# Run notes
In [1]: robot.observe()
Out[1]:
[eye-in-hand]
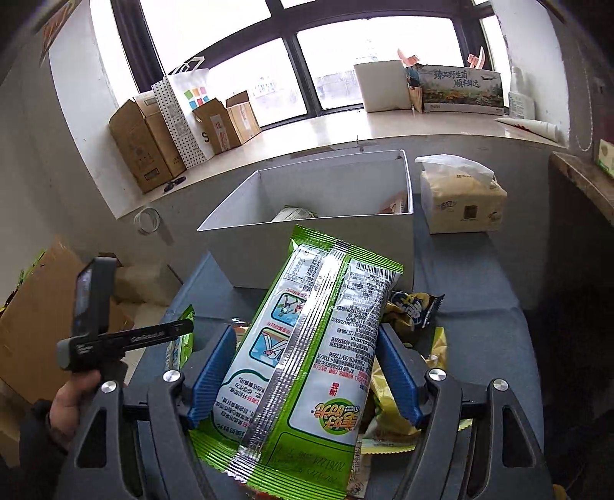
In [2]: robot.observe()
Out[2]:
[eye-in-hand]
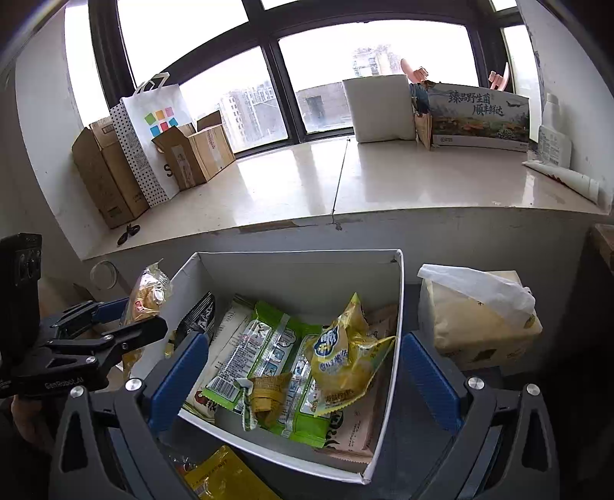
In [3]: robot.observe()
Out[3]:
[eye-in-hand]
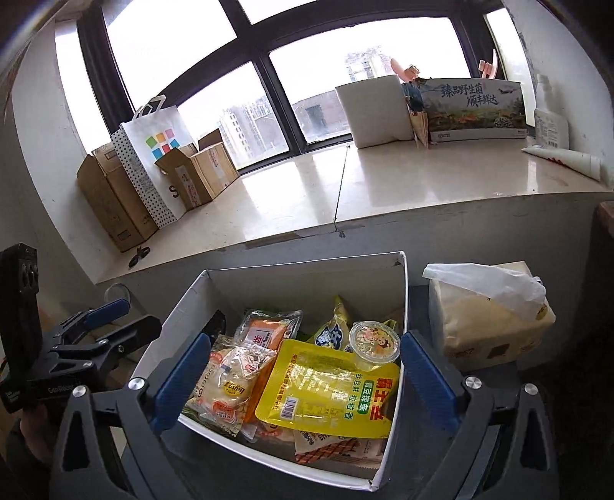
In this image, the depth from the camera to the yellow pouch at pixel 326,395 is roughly 18 centimetres.
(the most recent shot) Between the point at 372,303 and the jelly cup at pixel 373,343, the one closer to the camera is the jelly cup at pixel 373,343.
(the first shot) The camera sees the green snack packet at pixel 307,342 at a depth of 10 centimetres.
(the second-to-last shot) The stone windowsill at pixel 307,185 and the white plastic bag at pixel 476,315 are 33 centimetres apart.
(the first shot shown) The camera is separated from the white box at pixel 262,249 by 30 centimetres.
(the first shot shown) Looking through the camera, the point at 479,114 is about 45 centimetres away.
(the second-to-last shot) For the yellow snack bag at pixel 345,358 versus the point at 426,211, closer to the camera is the yellow snack bag at pixel 345,358.
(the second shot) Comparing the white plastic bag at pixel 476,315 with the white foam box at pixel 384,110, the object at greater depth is the white foam box.
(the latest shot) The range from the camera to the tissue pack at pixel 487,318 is 16 centimetres.
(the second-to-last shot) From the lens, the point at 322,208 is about 31 centimetres away.
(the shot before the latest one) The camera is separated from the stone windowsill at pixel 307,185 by 39 centimetres.
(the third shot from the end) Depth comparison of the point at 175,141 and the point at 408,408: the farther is the point at 175,141.
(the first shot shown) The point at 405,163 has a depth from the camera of 30 centimetres.
